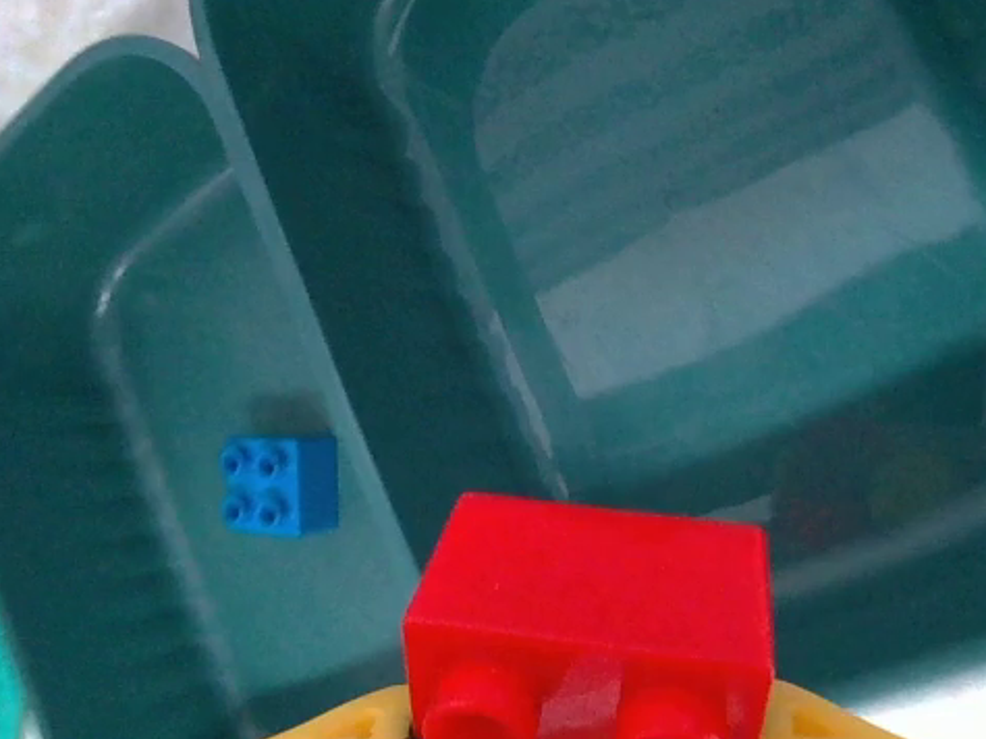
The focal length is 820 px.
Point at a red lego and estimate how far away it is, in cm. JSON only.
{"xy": [590, 646], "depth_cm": 6.8}
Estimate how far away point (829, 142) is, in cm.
20.6
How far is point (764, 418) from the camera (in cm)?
21.7
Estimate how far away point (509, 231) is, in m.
0.245
